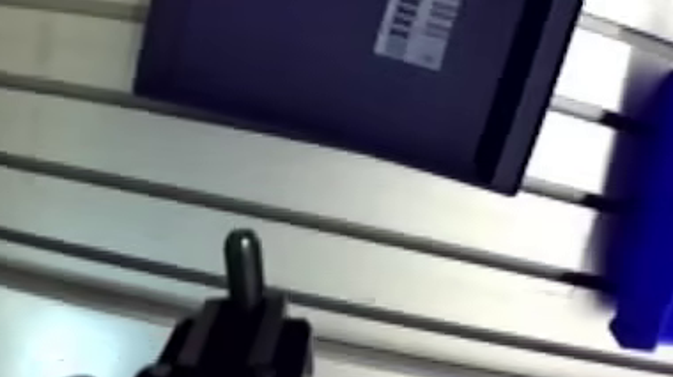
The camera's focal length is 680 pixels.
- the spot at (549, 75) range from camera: 0.33 metres
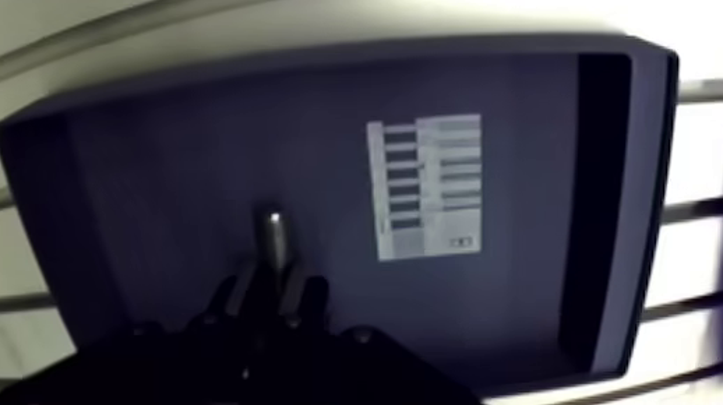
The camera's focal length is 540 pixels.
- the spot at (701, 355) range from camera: 0.22 metres
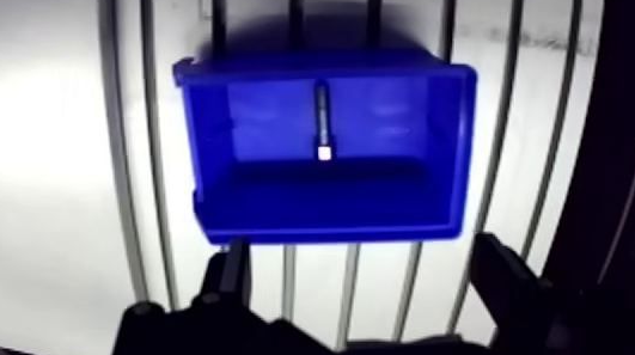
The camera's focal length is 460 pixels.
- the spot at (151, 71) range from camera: 0.30 metres
